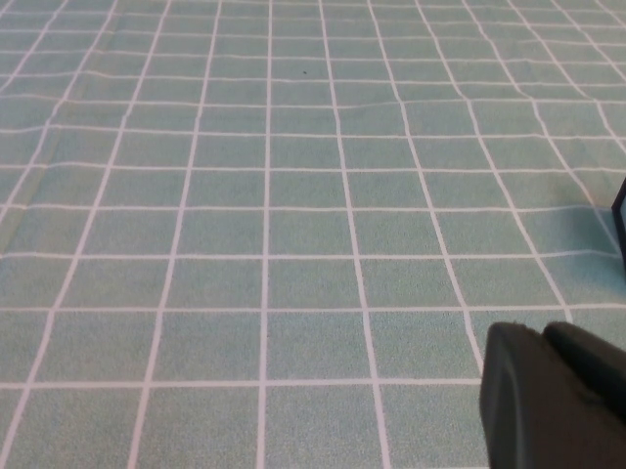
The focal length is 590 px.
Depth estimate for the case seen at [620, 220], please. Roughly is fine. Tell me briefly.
It's about 329 mm away.
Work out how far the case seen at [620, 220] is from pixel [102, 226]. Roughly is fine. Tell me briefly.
Estimated: 283 mm.
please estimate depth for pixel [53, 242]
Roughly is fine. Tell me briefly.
Somewhere near 308 mm.
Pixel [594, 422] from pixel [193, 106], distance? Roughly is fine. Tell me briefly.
About 379 mm.
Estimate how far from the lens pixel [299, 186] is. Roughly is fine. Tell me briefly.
It's about 352 mm away.
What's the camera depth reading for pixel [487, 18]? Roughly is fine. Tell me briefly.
About 556 mm from the camera.
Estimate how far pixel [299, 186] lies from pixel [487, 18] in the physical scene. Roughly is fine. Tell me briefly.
It comes to 320 mm.
